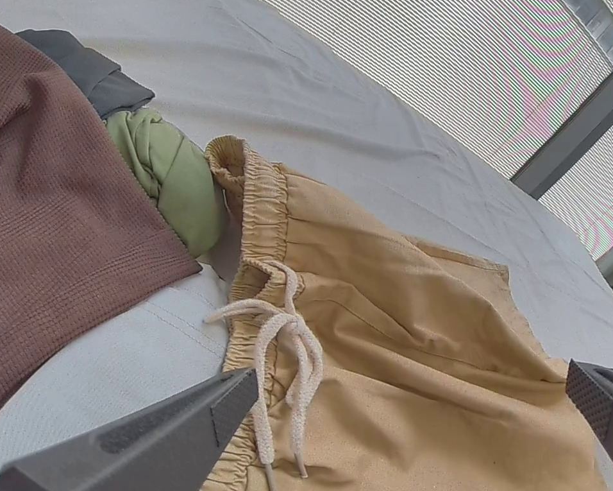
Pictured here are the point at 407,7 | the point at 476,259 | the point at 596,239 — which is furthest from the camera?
the point at 596,239

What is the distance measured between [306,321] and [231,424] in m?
0.14

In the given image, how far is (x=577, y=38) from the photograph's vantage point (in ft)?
2.71

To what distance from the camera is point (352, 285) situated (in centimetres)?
23.5

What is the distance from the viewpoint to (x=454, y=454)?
22.4 cm

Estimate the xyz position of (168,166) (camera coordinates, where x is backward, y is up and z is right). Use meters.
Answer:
(-0.230, 0.052, -0.098)

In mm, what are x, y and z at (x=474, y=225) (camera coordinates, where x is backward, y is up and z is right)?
(-571, 34, 313)

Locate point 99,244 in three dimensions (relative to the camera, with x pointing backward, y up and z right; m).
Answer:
(-0.184, -0.002, -0.119)

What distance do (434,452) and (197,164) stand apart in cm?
27.9

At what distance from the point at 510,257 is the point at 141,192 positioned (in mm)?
614

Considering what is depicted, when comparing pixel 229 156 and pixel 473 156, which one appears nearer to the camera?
pixel 229 156

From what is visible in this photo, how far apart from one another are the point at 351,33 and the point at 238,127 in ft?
2.78

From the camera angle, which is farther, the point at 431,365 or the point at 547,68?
the point at 547,68

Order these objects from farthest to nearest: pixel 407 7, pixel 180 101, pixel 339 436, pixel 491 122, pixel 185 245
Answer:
pixel 491 122 > pixel 407 7 > pixel 180 101 > pixel 185 245 > pixel 339 436

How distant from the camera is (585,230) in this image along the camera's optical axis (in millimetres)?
1276

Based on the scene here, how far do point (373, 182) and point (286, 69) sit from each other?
289 millimetres

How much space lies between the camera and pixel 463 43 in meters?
0.94

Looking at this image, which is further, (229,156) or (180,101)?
(180,101)

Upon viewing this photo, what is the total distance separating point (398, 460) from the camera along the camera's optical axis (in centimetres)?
21.5

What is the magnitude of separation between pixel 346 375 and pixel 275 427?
0.06 metres

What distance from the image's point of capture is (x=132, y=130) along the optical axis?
228mm

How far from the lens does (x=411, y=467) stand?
215mm

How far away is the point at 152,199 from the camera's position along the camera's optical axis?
0.23m
